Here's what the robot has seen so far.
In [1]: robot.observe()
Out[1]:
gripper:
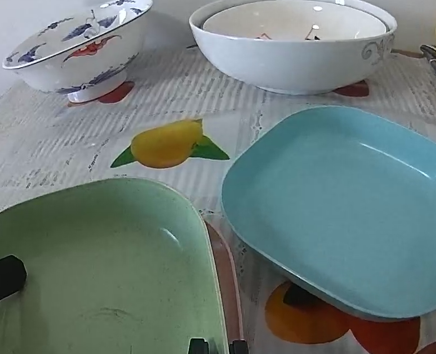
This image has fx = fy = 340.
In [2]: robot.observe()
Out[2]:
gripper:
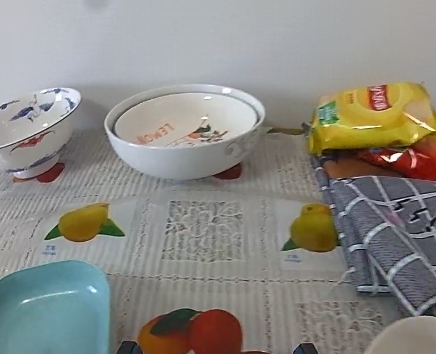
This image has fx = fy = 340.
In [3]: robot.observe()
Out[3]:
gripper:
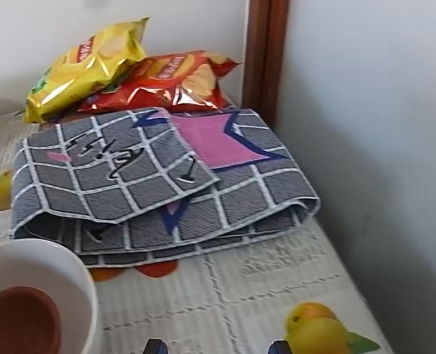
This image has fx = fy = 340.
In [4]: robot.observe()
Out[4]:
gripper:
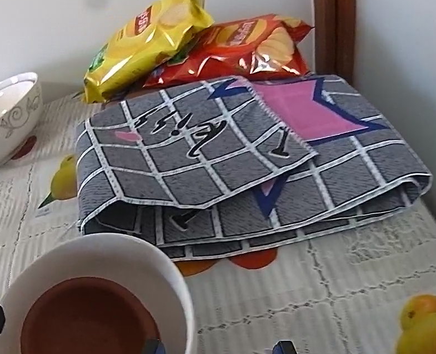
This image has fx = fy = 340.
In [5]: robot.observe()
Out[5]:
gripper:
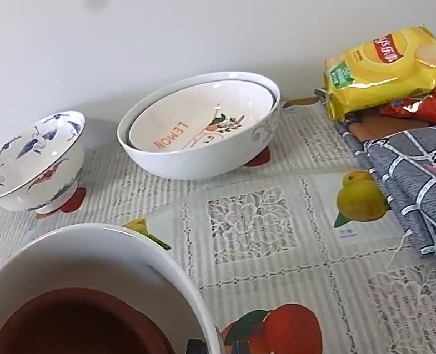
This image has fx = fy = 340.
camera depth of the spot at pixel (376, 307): 23.3 centimetres
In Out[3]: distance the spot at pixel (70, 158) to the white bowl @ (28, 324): 17.7 centimetres
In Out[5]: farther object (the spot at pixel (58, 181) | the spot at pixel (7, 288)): the spot at pixel (58, 181)
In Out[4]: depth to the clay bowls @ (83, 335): 15.7 centimetres
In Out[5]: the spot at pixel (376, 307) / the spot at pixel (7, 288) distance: 24.9 centimetres
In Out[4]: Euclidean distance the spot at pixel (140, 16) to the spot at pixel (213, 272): 33.4 centimetres
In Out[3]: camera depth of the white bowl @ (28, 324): 18.0 centimetres
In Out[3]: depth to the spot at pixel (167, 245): 25.9 centimetres
